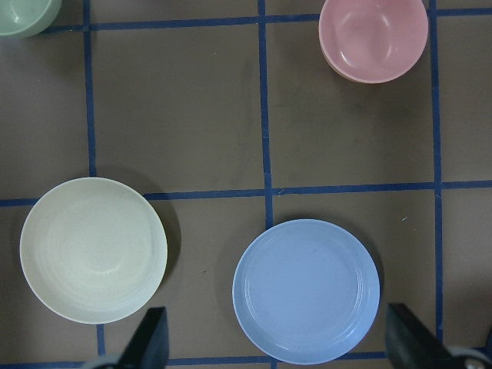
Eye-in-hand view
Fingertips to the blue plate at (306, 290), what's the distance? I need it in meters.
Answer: About 0.365 m straight-line.
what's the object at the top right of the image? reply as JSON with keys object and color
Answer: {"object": "bowl or cup", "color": "pink"}
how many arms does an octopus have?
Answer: Eight arms
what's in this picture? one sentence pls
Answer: A wrist-camera view looking down at a white plate, a light blue plate, a pink bowl or cup and part of a pale green one on a dark surface marked with a blue grid.
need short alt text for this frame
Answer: Pastel dishes on a dark surface with blue grid lines, seen from above.
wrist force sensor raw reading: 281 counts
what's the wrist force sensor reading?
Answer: 281 counts
